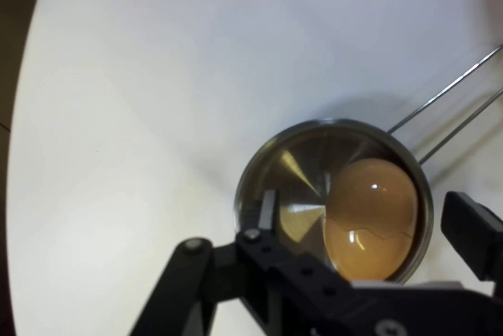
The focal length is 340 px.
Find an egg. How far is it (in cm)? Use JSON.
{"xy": [372, 201], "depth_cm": 17.3}
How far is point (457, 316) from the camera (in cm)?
8.8
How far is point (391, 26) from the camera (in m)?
0.186
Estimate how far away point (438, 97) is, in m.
0.187
